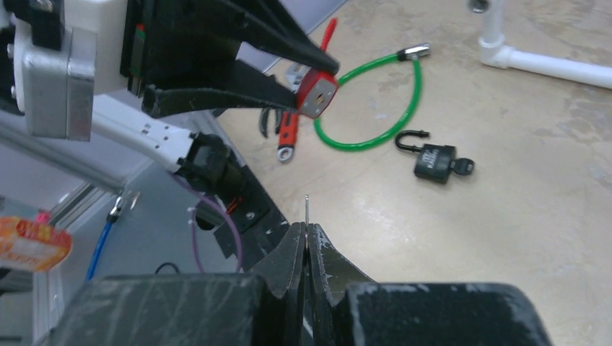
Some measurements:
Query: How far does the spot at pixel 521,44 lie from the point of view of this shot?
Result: The depth is 51.3 centimeters.
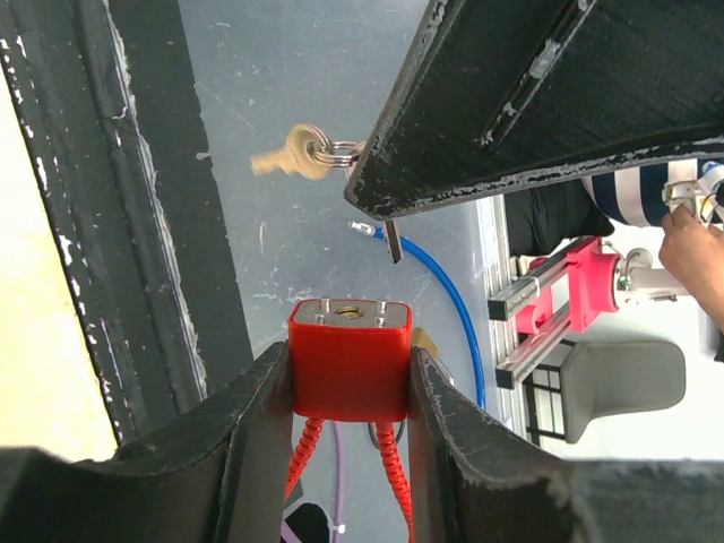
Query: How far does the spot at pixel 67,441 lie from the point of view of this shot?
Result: The depth is 29.8 centimeters.
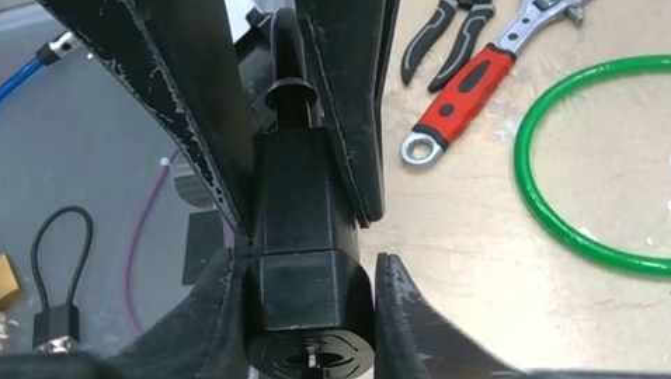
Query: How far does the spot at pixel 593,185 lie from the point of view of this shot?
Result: The depth is 45.2 centimeters.
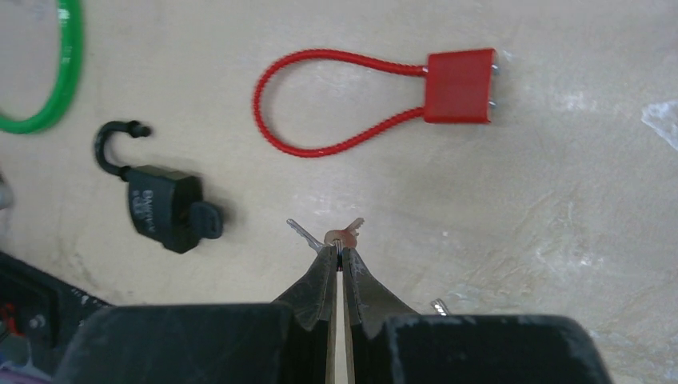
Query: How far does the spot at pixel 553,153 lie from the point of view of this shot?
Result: The depth is 17.1 centimeters.
